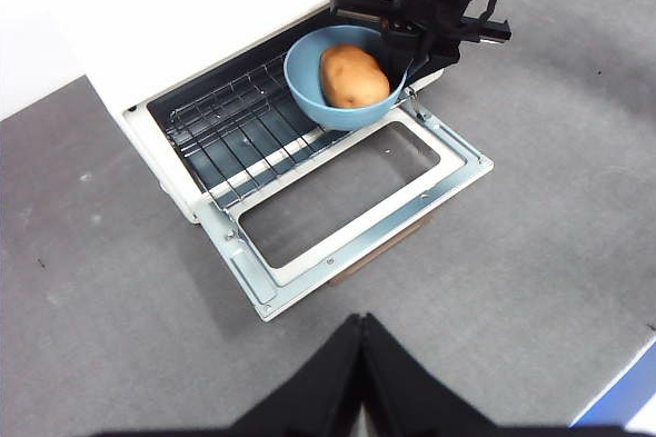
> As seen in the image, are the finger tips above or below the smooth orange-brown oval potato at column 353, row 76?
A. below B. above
A
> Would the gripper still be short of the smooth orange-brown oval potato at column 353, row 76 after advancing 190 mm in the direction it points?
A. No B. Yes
B
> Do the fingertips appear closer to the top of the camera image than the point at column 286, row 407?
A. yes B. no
A
